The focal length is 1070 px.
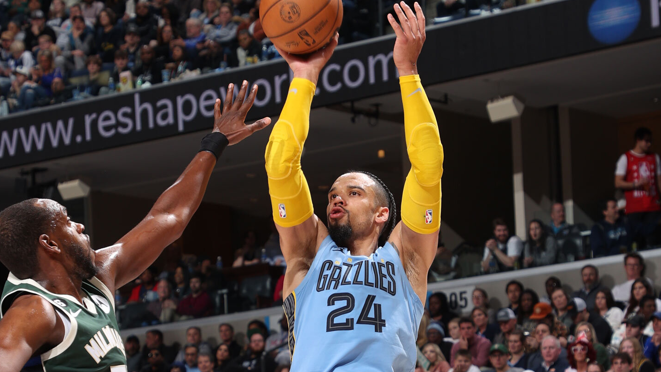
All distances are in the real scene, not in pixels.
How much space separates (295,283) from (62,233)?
1.00m

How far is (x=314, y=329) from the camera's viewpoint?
13.8 ft

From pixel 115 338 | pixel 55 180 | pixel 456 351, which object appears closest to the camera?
pixel 115 338

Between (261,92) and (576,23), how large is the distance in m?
4.21

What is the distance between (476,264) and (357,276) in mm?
9605

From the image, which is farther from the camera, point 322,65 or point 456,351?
point 456,351

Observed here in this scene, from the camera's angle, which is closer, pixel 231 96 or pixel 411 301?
pixel 411 301

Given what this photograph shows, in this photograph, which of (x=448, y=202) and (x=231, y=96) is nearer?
(x=231, y=96)

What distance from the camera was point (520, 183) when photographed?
15.7m

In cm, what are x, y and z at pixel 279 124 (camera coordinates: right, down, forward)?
(-21, -26, 446)

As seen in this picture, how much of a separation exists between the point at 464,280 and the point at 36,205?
10203 millimetres

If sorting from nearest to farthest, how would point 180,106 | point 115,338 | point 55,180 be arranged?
point 115,338 → point 180,106 → point 55,180

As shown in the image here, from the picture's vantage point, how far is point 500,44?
13.0m

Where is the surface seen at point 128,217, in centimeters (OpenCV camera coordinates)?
(-373, 59, 1962)

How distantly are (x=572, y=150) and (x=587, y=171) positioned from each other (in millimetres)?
389

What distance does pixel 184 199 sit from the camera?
482 cm

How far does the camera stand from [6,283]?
392 cm

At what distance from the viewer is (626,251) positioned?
12740 millimetres

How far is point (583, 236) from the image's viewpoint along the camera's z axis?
43.0 ft

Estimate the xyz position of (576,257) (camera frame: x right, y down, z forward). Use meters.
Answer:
(3.00, 0.87, 13.07)

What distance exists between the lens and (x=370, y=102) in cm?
1505

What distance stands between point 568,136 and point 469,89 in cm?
225

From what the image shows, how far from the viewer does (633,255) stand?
11863 millimetres
